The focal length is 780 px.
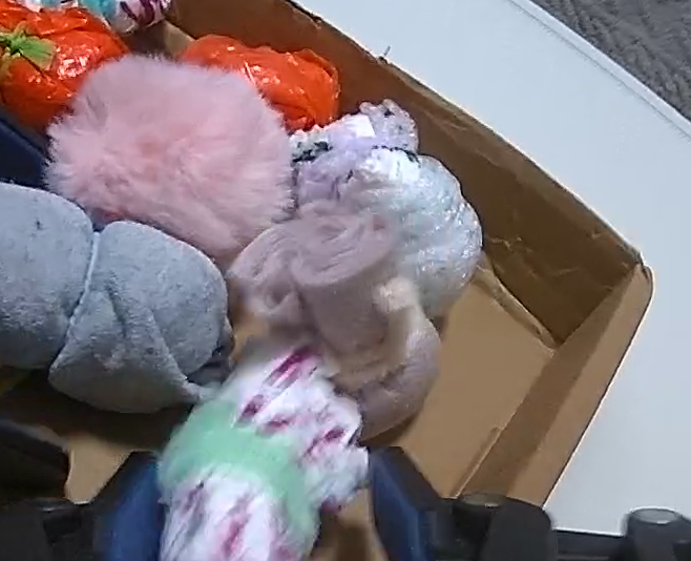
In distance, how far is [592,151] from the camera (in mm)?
319

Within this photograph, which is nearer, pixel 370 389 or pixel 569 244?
pixel 370 389

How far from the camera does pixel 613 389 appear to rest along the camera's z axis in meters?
0.23

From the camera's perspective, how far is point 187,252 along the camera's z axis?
0.497ft

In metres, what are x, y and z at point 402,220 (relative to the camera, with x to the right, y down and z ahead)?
(0.013, -0.013, 0.172)

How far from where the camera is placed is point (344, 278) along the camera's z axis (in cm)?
14.9

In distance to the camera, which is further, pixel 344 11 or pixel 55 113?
pixel 344 11

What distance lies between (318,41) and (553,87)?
156 millimetres

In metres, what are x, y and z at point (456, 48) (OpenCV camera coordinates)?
(0.051, -0.103, 0.337)

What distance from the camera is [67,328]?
13.7 cm

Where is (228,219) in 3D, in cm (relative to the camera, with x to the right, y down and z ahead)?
(-2.4, -1.3, 15.8)

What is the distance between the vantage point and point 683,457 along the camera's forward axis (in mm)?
225

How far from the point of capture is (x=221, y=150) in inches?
6.41

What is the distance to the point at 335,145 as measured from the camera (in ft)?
0.66

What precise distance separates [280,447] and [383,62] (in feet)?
0.42

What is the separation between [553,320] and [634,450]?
0.153ft

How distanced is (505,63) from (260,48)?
159 millimetres

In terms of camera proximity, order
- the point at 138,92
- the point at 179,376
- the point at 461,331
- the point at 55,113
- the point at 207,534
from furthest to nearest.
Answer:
the point at 461,331 → the point at 55,113 → the point at 138,92 → the point at 179,376 → the point at 207,534

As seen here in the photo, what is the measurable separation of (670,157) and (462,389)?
0.664 feet

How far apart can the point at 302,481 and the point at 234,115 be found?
0.265 ft

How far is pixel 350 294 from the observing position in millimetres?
150

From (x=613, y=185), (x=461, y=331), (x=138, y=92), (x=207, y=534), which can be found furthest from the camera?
(x=613, y=185)

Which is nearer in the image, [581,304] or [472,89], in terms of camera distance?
[581,304]
